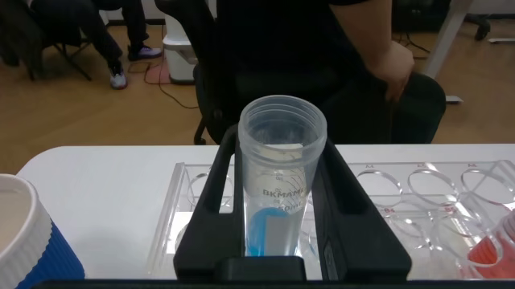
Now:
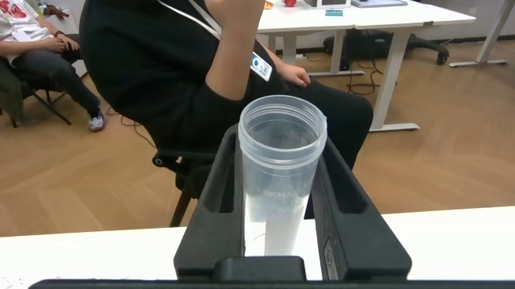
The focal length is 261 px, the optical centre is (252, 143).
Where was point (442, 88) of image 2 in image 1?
[482, 64]
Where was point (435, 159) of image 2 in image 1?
[481, 133]
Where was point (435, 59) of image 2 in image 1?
[474, 33]
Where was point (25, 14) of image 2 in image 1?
out of view
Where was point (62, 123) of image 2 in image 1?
[82, 78]
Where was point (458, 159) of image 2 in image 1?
[506, 134]
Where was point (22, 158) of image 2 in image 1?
[43, 111]
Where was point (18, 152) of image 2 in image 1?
[39, 104]
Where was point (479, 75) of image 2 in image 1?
out of view
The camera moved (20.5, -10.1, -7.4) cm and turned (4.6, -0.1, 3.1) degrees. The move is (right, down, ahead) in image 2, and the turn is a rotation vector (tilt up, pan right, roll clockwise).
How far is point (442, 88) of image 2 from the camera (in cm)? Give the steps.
Match in image 1: (482, 64)
Lens distortion: small
Corrected for the turn = (482, 64) rotated by (-4.6, 0.1, -3.1) degrees = (474, 74)
Disparity in x = 474 − 442 = 32 px
Pixels from centre = 474 − 252 = 222 px
Depth = (focal length × move right − pixels from centre × move ahead) / disparity = (261 × 20.5 − 222 × (-7.4)) / 32 = (5350.5 − (-1642.8)) / 32 = 6993.3 / 32 = 218.5 cm
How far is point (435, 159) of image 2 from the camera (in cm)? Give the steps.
Match in image 1: (481, 133)
Lens distortion: small
Corrected for the turn = (481, 133) rotated by (-4.6, 0.1, -3.1) degrees = (481, 142)
Disparity in x = 481 − 435 = 46 px
Pixels from centre = 481 − 252 = 229 px
Depth = (focal length × move right − pixels from centre × move ahead) / disparity = (261 × 20.5 − 229 × (-7.4)) / 46 = (5350.5 − (-1694.6)) / 46 = 7045.1 / 46 = 153.2 cm
